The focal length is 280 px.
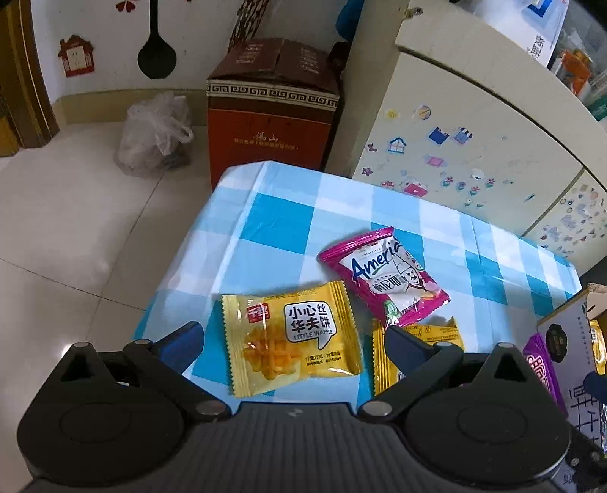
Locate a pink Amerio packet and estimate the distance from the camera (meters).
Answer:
(382,279), 0.197 meters

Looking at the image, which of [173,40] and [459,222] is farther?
[173,40]

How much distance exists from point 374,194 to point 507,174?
15.5 centimetres

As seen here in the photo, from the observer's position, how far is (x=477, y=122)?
192mm

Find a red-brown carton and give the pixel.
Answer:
[271,109]

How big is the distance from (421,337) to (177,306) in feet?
0.562

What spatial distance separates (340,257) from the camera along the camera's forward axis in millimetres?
212

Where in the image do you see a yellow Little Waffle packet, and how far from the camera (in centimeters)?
(290,343), 16.8 centimeters

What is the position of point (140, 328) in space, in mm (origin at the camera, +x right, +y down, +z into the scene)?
(-114, 52, 181)

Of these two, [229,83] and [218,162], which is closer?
[229,83]

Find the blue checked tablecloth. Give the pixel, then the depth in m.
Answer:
[281,220], 0.234 m

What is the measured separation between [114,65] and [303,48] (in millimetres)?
568

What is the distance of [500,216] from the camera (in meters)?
0.274

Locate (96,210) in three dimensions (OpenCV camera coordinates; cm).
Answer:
(-44.9, -10.8, 51.9)

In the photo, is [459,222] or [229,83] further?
[229,83]

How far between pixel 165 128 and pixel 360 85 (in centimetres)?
40.3

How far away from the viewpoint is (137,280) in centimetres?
45.6

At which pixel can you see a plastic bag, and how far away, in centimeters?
[155,136], 49.9 centimeters

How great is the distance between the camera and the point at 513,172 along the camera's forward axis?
221 mm

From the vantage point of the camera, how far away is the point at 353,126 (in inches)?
11.40

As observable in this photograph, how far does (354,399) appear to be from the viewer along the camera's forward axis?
165 mm

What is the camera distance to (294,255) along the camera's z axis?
218 millimetres
